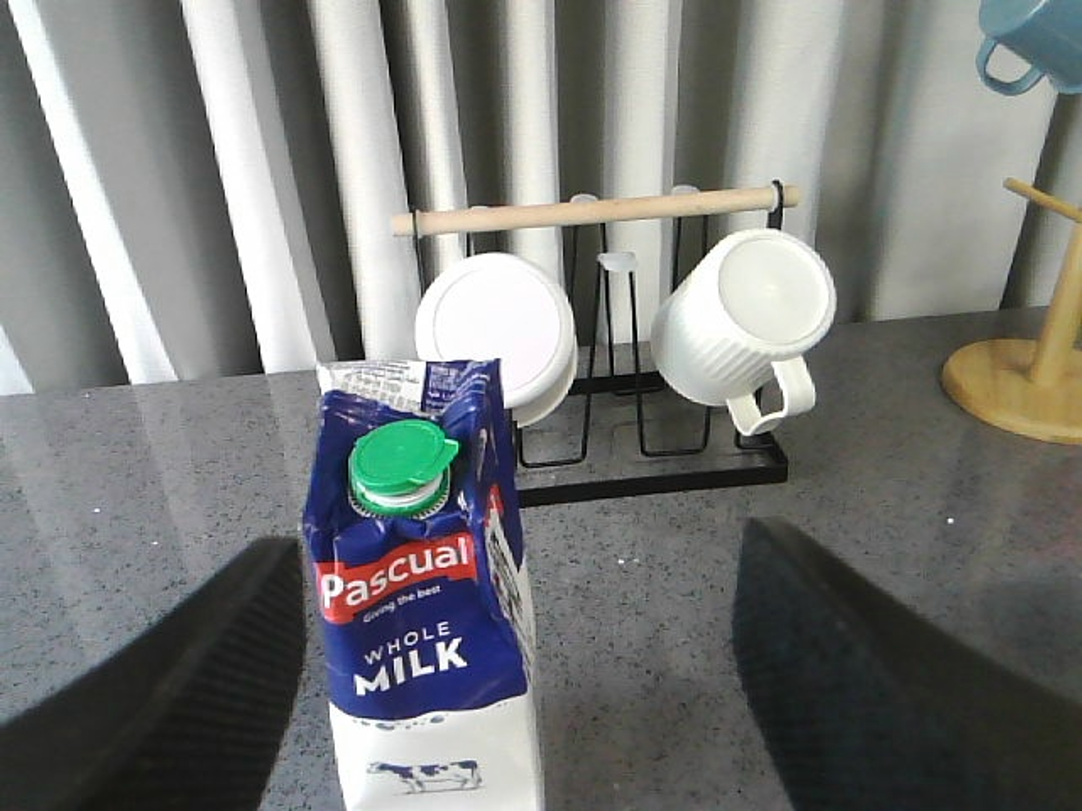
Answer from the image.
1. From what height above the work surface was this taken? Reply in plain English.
The camera is at 34.6 centimeters.
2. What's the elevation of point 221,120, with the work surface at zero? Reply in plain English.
Its height is 20.9 centimeters.
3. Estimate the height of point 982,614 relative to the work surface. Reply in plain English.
Its height is 0.0 centimeters.
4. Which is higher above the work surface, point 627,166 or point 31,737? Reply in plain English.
It's point 31,737.
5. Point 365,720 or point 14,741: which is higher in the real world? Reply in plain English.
It's point 14,741.
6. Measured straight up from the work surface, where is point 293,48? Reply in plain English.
It's 24.7 centimeters up.
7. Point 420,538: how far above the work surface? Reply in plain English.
Its height is 17.6 centimeters.
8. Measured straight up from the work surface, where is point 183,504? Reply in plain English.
It's 0.0 centimeters up.
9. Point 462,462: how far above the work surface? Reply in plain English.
It's 19.1 centimeters up.
